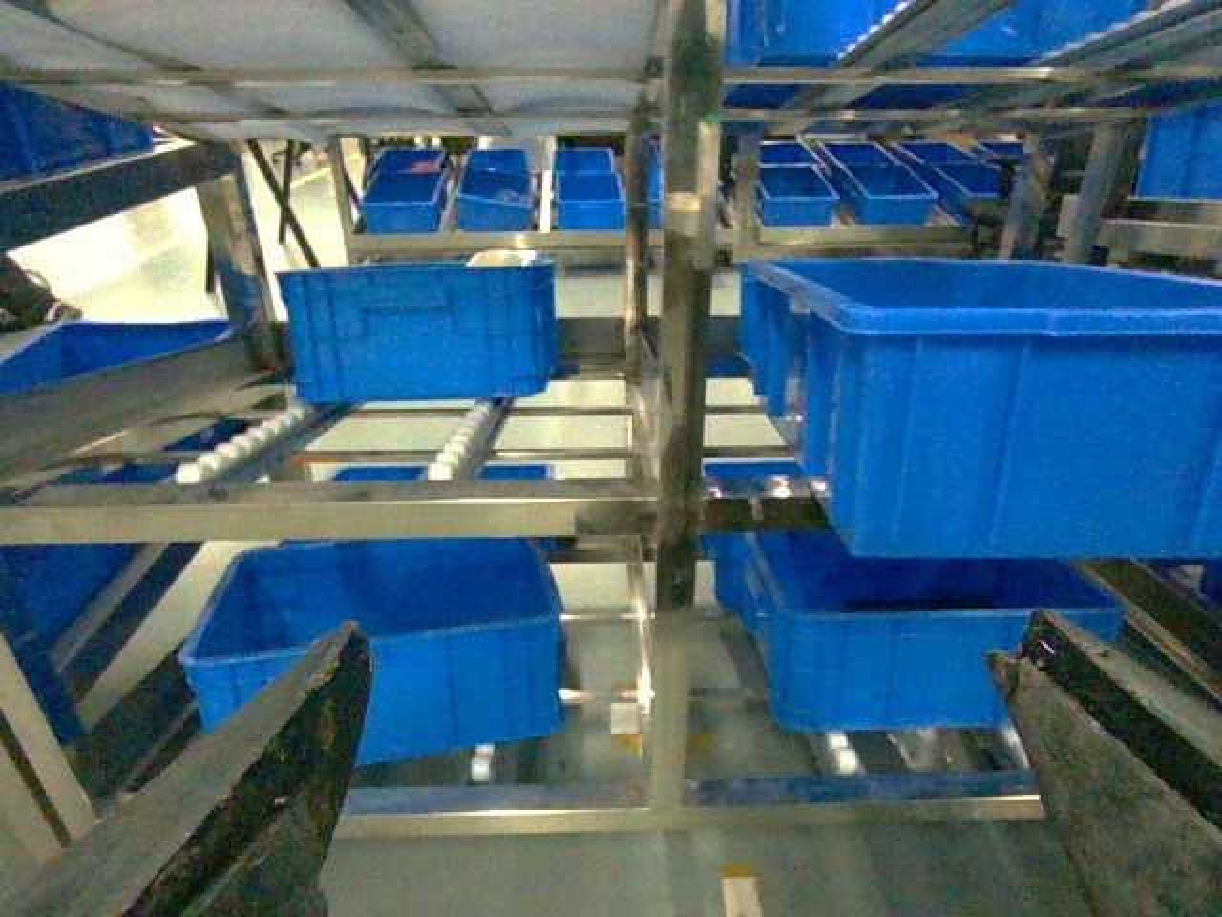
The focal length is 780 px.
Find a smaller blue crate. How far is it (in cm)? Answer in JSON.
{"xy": [464, 650], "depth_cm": 90.7}
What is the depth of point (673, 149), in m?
0.555
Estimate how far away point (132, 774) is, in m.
0.939
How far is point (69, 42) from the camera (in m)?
0.626
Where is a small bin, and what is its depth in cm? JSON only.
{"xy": [881, 644], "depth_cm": 93.8}
